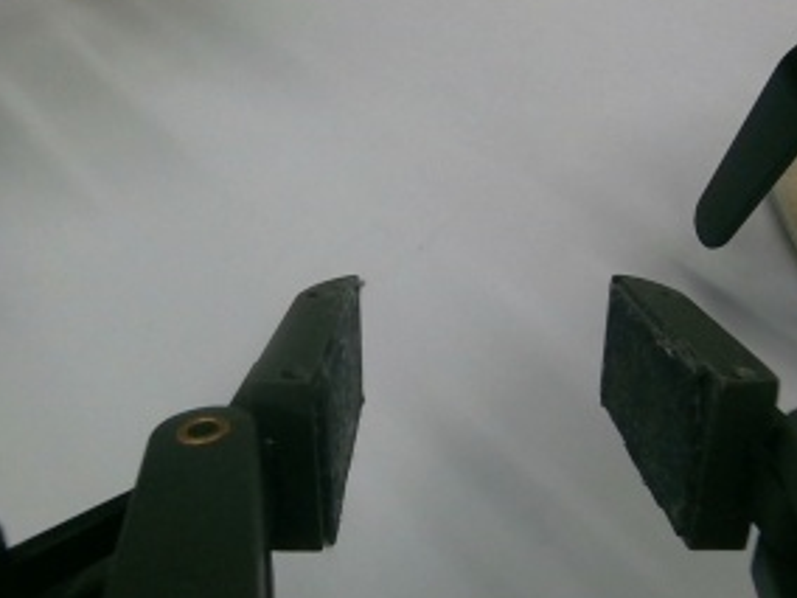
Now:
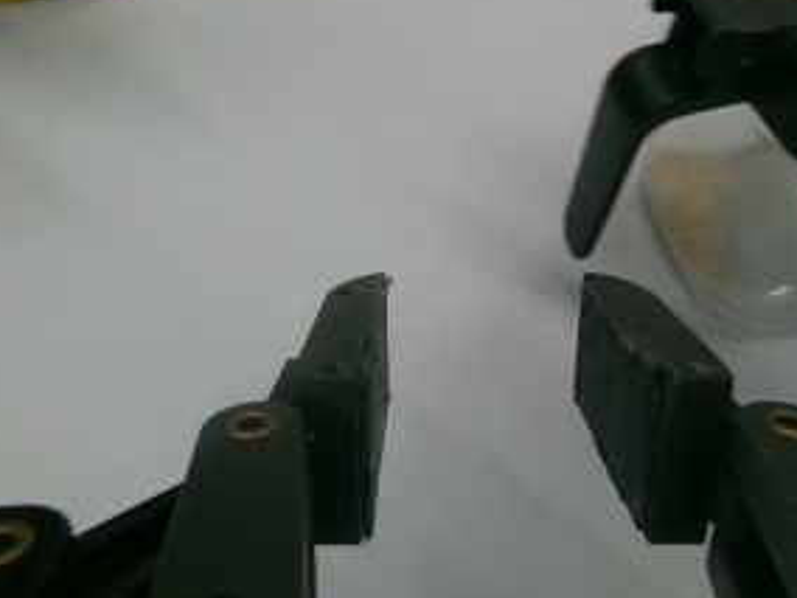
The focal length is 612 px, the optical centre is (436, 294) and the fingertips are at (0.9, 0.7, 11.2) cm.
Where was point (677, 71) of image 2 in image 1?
out of view
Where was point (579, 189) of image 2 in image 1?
[721, 177]
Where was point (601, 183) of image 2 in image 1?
[760, 169]
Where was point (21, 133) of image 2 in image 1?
[131, 89]
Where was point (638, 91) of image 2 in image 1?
out of view
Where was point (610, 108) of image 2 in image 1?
[782, 92]
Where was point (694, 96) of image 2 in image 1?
out of view
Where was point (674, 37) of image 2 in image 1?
out of view
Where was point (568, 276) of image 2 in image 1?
[689, 266]
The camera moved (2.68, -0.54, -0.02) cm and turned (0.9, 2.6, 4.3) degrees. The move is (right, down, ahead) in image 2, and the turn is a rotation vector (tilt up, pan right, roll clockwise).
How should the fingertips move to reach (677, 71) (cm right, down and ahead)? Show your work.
In image 1: out of view, so can't triangulate
Estimated depth ~ 12.4 cm
Right of the camera = (x - centre x) * depth / focal length = (677 - 436) * 12.4 / 612 = 4.9 cm
Down from the camera = (y - centre y) * depth / focal length = (71 - 294) * 12.4 / 612 = -4.5 cm
Offset = (right, down, depth) - fingertips = (4.9, -4.5, 12.4) - (0.9, 0.7, 11.2) = (4.0, -5.2, 1.2) cm
Between the fingers? no
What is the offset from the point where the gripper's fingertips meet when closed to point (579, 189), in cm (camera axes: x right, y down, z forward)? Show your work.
In image 1: (721, 177)
Lens distortion: small
With the camera's turn undone = (721, 177) rotated by (-0.9, -2.6, -4.3) degrees = (678, 170)
Disparity in x = 678 - 579 = 99 px
Pixels from centre = 678 - 436 = 242 px
Depth = (focal length * move right - pixels from centre * move ahead) / disparity = (612 * 2.68 - 242 * (-0.02)) / 99 = (1640.16 - (-4.84)) / 99 = 1645 / 99 = 16.6 cm
Right of the camera = (x - centre x) * depth / focal length = (579 - 436) * 16.6 / 612 = 3.9 cm
Down from the camera = (y - centre y) * depth / focal length = (189 - 294) * 16.6 / 612 = -2.8 cm
Offset = (right, down, depth) - fingertips = (3.9, -2.8, 16.6) - (0.9, 0.7, 11.2) = (3.0, -3.5, 5.4) cm
Between the fingers? no
